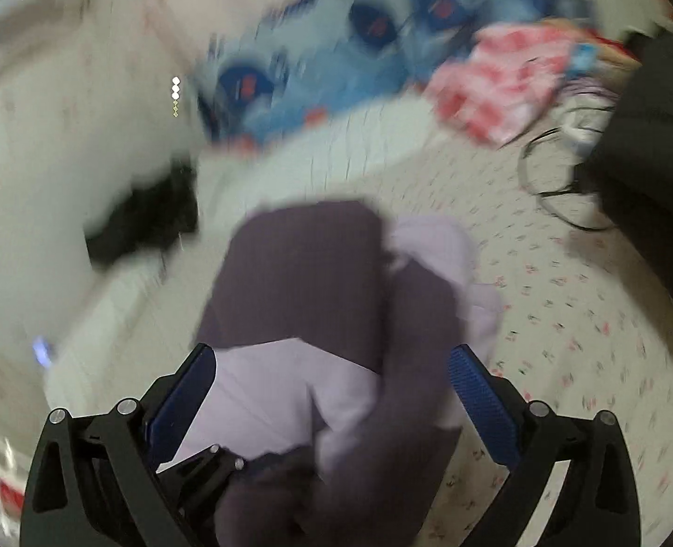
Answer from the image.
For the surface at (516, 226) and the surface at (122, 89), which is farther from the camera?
The surface at (122, 89).
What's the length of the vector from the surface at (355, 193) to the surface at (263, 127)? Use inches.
23.0 inches.
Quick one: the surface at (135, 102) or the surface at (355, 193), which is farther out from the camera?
The surface at (135, 102).
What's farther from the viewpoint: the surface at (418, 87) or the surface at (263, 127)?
The surface at (263, 127).
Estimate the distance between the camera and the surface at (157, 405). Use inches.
2.8 inches.
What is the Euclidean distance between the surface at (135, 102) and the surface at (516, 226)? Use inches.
65.8 inches.
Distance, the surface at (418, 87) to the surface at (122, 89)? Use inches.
56.3 inches.
